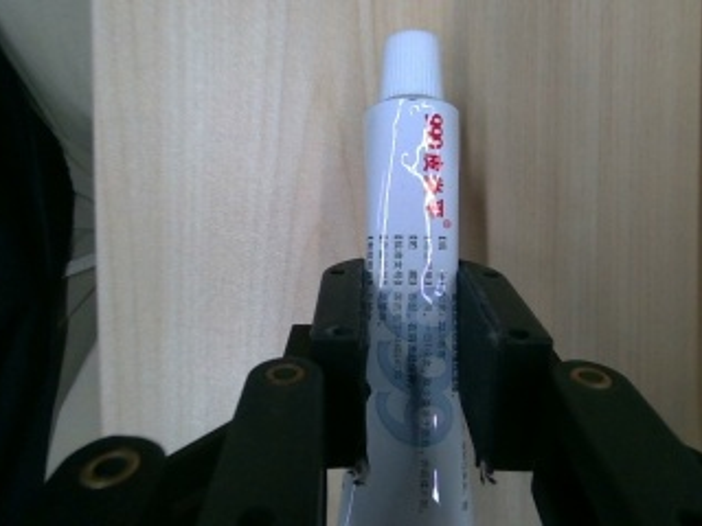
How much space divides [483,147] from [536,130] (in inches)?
0.62

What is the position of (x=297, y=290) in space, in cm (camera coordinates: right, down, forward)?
(-1.6, 0.8, 14.2)

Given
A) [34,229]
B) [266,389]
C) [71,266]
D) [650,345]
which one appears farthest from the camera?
[71,266]

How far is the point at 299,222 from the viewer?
0.465ft

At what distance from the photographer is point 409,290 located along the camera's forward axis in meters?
0.097

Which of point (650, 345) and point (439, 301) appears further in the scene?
point (650, 345)

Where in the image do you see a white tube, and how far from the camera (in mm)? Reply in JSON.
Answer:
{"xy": [411, 235], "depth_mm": 97}

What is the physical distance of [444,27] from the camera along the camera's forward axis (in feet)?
0.452

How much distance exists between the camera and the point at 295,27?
0.141 m

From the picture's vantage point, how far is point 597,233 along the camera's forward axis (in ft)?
0.441

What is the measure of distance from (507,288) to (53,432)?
0.240 meters

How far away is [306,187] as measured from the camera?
0.142m

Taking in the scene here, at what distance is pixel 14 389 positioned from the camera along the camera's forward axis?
22.0 cm

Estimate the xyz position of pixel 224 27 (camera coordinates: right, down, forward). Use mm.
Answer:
(-38, -71, 143)

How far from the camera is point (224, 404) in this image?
14.5 centimetres

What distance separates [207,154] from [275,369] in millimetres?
91

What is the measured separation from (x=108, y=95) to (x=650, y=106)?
0.524ft

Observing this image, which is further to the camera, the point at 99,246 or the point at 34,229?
the point at 34,229
